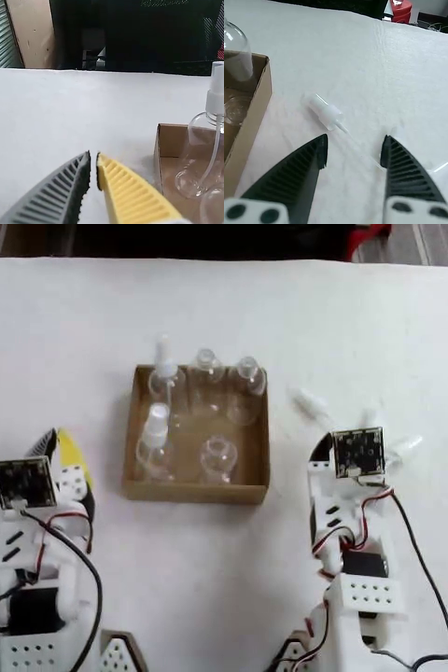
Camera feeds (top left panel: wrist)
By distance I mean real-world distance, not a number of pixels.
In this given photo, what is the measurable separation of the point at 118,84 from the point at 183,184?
0.254 meters

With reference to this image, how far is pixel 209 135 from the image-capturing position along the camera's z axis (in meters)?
0.204

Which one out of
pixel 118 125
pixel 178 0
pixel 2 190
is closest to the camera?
pixel 2 190

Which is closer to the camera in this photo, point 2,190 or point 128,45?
point 2,190

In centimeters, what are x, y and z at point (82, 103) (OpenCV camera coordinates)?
(-5.2, -1.6, 41.4)

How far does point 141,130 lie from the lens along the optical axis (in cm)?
36.5

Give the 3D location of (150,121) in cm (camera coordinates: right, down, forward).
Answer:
(6.3, 1.5, 38.4)

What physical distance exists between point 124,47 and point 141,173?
0.425 m

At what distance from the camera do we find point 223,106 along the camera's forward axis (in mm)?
187

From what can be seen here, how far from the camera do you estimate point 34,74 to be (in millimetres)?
476

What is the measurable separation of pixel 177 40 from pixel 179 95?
0.225 metres

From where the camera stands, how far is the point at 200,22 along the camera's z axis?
0.571 meters

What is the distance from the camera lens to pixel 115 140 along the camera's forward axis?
0.343 metres

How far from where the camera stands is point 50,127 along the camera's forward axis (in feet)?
1.177

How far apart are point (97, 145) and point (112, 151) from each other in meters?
0.024

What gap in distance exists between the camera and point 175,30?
0.588 meters

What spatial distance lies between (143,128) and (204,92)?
170mm

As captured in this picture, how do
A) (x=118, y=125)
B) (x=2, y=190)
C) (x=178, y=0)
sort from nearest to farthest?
(x=2, y=190) < (x=118, y=125) < (x=178, y=0)

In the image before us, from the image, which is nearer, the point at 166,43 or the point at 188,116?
the point at 188,116

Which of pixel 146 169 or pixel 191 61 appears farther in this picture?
pixel 191 61

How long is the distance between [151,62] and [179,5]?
16.0 cm

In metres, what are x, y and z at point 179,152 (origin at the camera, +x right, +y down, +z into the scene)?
(0.087, 0.052, 0.305)

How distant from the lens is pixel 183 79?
0.491m
